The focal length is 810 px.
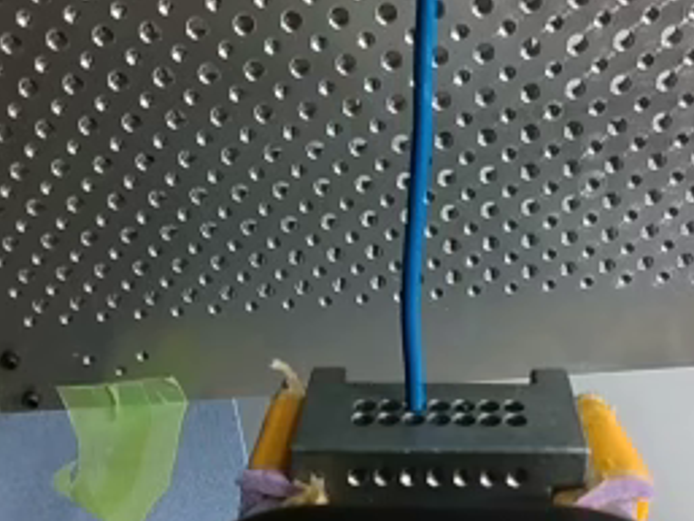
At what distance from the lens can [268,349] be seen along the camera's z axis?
0.463 meters

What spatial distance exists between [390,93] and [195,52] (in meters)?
0.085

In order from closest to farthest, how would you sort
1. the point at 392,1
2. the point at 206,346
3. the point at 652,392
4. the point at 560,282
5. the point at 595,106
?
1. the point at 392,1
2. the point at 595,106
3. the point at 560,282
4. the point at 206,346
5. the point at 652,392

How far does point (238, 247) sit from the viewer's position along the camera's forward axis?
1.393 feet

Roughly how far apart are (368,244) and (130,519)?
0.206 m

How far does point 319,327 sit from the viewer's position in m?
0.451

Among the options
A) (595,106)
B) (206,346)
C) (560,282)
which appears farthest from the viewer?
(206,346)

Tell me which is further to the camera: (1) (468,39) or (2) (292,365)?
(2) (292,365)

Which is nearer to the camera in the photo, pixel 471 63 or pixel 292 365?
pixel 471 63

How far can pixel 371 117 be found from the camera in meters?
0.375

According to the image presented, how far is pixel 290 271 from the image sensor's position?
1.408 feet

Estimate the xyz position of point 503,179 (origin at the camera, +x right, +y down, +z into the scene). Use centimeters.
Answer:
(7.5, -3.9, 38.9)

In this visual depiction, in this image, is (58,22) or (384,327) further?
(384,327)

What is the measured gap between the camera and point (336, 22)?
354 millimetres

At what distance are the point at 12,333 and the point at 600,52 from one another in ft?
1.120

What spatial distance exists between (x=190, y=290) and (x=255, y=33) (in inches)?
5.92

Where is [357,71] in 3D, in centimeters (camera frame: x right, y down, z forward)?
(0.5, -8.3, 36.3)

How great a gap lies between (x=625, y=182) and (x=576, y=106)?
4.9 cm

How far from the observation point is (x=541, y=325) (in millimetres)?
442

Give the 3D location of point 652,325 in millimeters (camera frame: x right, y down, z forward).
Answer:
(169, 36, 437)

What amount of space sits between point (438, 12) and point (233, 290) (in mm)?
184

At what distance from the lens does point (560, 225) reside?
402mm

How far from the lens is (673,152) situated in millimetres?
374
